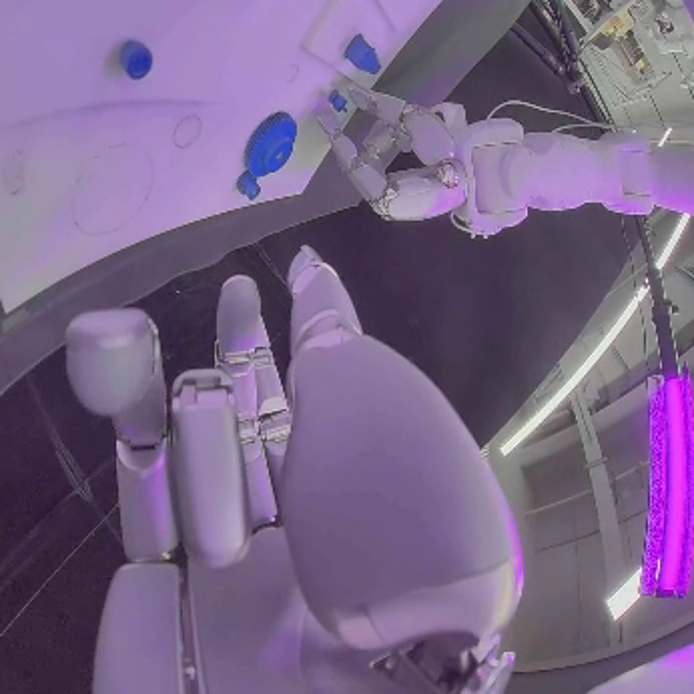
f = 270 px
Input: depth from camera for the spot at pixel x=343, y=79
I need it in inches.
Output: 9.9
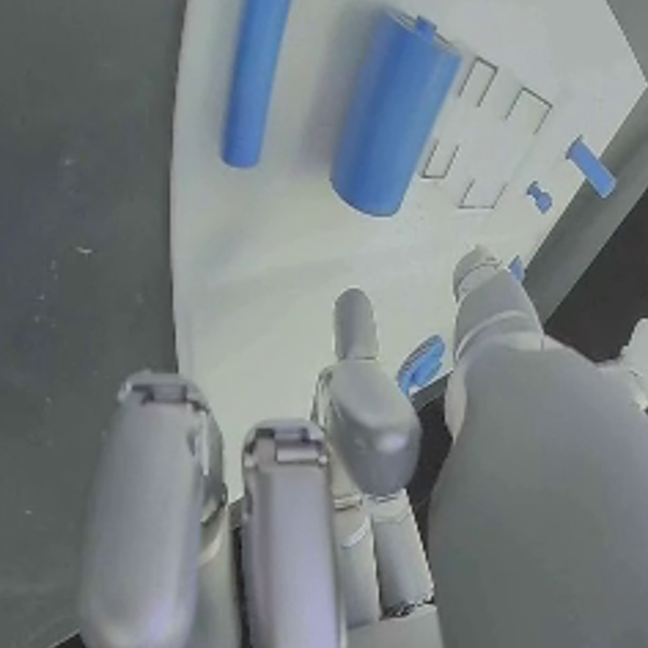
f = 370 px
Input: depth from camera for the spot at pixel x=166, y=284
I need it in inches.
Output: 6.3
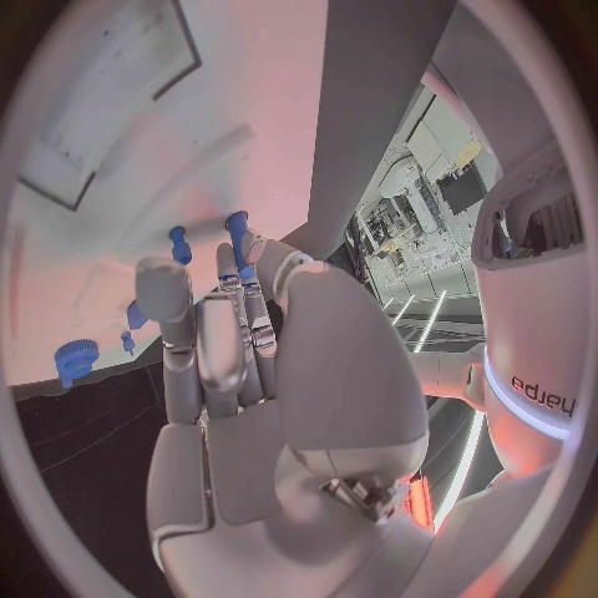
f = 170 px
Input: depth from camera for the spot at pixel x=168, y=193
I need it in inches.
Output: 3.0
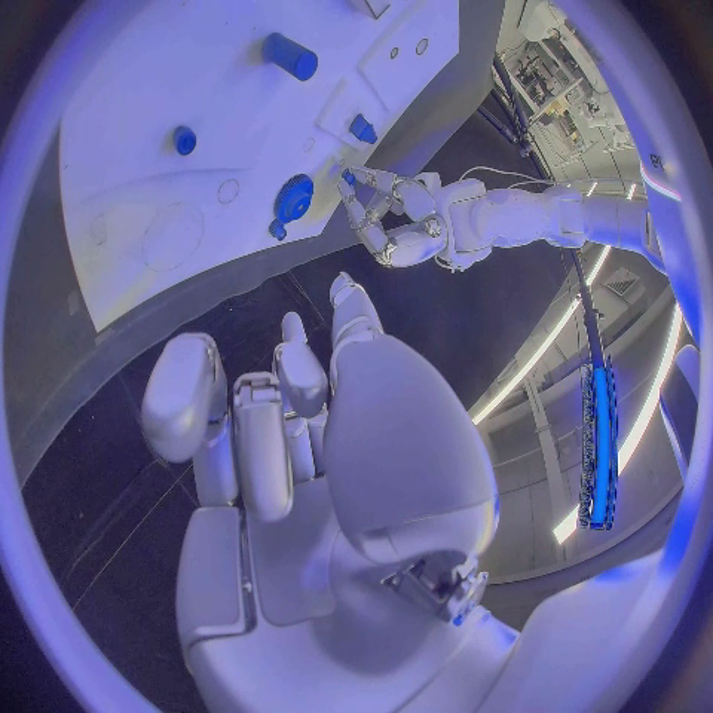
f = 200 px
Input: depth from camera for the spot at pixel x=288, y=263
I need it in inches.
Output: 15.8
